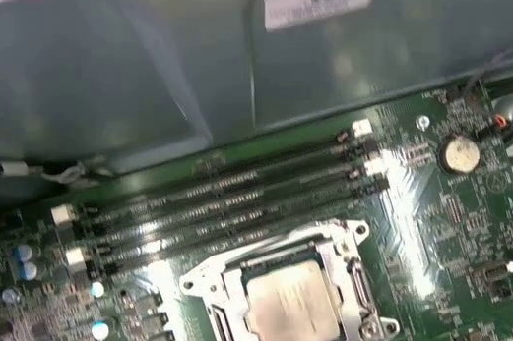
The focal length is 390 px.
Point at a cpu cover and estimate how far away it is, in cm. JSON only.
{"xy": [291, 250], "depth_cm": 20.2}
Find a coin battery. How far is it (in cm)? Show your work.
Location: (459, 153)
Endpoints: (439, 154), (480, 154)
Apparent size = 480 - 439 = 41 px
Physical size ~ 2.2 cm
Depth = focal length * physical size / apparent size = 390 * 2.2 / 41 = 20.9 cm
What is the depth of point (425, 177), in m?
0.217
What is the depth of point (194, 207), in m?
0.200
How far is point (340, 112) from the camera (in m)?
0.208
